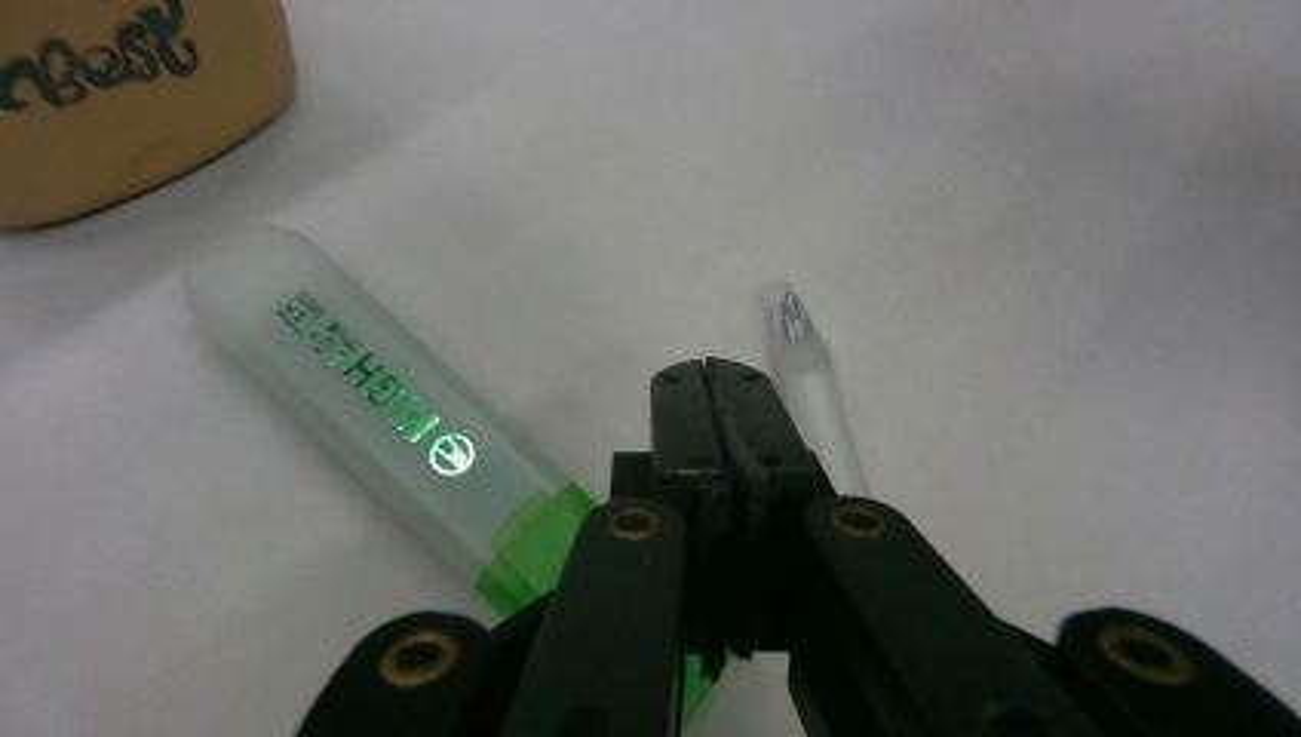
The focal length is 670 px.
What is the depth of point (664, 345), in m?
0.148
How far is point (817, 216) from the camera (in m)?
0.173
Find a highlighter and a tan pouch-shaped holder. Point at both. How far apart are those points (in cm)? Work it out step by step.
Highlighter: pixel (495, 508), depth ≈ 11.2 cm
Tan pouch-shaped holder: pixel (142, 81), depth ≈ 12.4 cm
Offset in the image plane ≈ 10.4 cm
Depth offset = 12.4 - 11.2 = 1.2 cm
Total distance = √(offset in the image plane² + depth offset²) = √(10.4² + 1.2²) = 10.5 cm
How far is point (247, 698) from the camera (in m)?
0.106
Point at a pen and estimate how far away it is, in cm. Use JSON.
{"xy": [802, 357], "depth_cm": 14.2}
